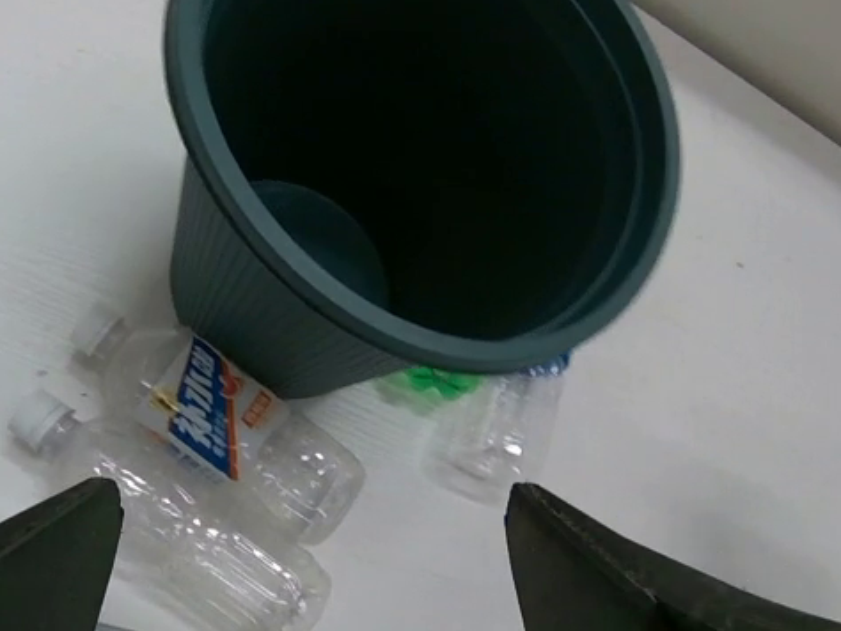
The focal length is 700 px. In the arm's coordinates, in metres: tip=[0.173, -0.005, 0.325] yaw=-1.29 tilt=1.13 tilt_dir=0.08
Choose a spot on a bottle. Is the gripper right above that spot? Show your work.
Bottle: at (254, 589)
Going straight down, the gripper lands at: (142, 534)
Error right in the picture ~ 0.066 m
Error up in the picture ~ -0.031 m
Picture right, in the arm's axes = (cos(yaw), sin(yaw)) = (cos(-1.29), sin(-1.29)) = (0.277, -0.961)
Picture up, in the arm's axes = (-sin(yaw), cos(yaw)) = (0.961, 0.277)
Move = error right * picture right + error up * picture up = 0.066 * (0.277, -0.961) + (-0.031) * (0.961, 0.277) = (-0.012, -0.072) m
New position = tip + move = (0.173, -0.005) + (-0.012, -0.072) = (0.161, -0.077) m
Distance to move = sqrt((-0.012)**2 + (-0.072)**2) = 0.073 m
Lined up (within 0.02 m)? 0.073 >= 0.02, so no
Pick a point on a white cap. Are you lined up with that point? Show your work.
White cap: at (38, 412)
Going straight down, the gripper lands at: (142, 534)
Error right in the picture ~ -0.061 m
Error up in the picture ~ 0.066 m
Picture right, in the arm's axes = (cos(yaw), sin(yaw)) = (cos(-1.29), sin(-1.29)) = (0.277, -0.961)
Picture up, in the arm's axes = (-sin(yaw), cos(yaw)) = (0.961, 0.277)
Move = error right * picture right + error up * picture up = -0.061 * (0.277, -0.961) + 0.066 * (0.961, 0.277) = (0.047, 0.077) m
New position = tip + move = (0.173, -0.005) + (0.047, 0.077) = (0.220, 0.072) m
Distance to move = sqrt(0.047**2 + 0.077**2) = 0.090 m
Lined up (within 0.02 m)? 0.090 >= 0.02, so no
